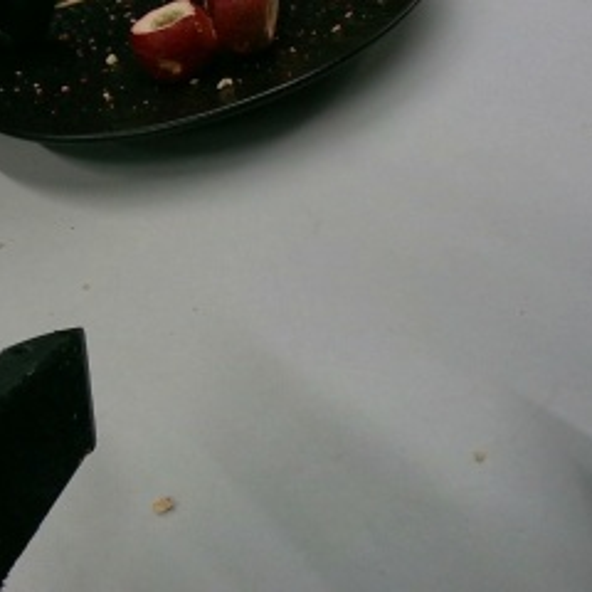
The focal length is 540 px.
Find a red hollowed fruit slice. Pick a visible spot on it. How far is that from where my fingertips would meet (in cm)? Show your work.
Where the fingertips would meet: at (342, 327), depth: about 11.2 cm
Red hollowed fruit slice: at (240, 35), depth: about 18.9 cm
Forward = object depth - fingertip depth = 18.9 - 11.2 = 7.7 cm
Right of the fingertips: about -3.0 cm
Down from the fingertips: about -9.9 cm
Distance = sqrt(forward^2 + right^2 + down^2) = sqrt(7.7^2 + (-3.0)^2 + (-9.9)^2) = 12.9 cm
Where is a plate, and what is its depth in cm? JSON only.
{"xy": [60, 92], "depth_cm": 20.5}
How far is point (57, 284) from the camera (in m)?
0.164
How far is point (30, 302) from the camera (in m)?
0.161
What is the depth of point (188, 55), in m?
0.190
